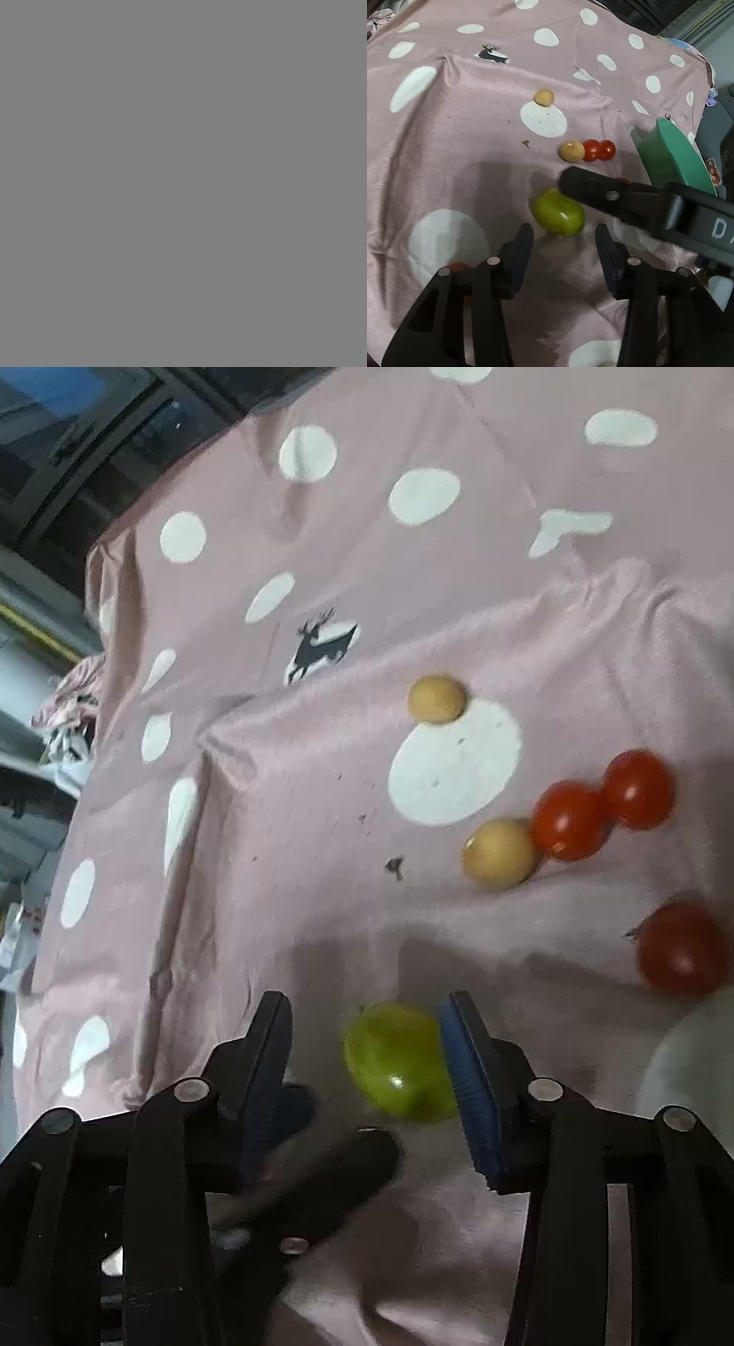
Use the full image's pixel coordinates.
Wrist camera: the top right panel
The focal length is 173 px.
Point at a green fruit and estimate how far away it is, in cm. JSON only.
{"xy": [558, 213], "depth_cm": 13.0}
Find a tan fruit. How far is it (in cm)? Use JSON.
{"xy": [572, 152], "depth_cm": 18.6}
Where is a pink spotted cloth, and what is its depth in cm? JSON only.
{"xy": [453, 140], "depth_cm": 14.1}
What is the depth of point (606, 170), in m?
0.22
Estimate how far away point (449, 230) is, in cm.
10.9
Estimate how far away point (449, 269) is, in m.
0.07
